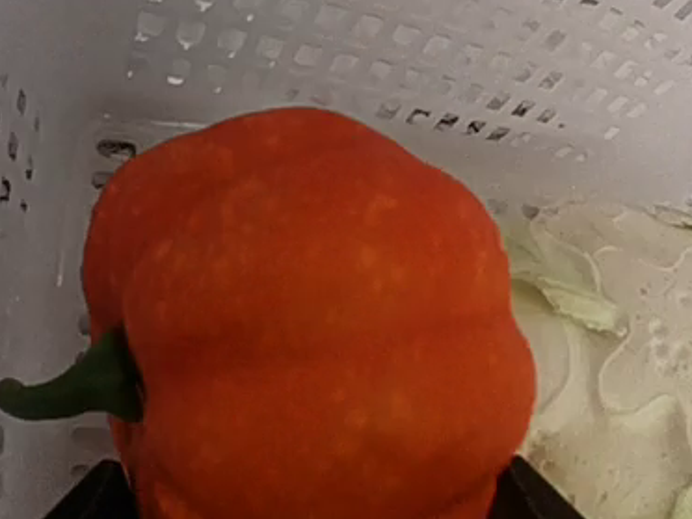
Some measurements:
Would packing the cabbage seen at [657, 332] away shrink the tally of items left of the gripper in the camera's view? Format: JSON
Answer: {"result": "no"}
If the arm reached for the image centre instead of the cabbage seen at [657, 332], which way would it be off from the cabbage seen at [657, 332], right or left? Format: JSON
Answer: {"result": "left"}
